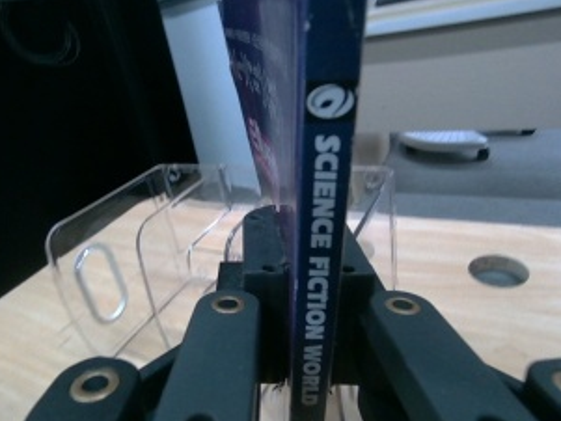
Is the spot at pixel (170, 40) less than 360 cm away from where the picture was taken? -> yes
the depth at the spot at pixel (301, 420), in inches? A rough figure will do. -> 3 in
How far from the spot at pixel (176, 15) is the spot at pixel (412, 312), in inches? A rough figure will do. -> 73 in
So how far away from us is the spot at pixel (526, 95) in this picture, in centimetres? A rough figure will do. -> 129 cm
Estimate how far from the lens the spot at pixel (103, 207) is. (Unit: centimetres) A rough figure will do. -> 35 cm
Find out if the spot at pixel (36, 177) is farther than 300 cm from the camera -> no
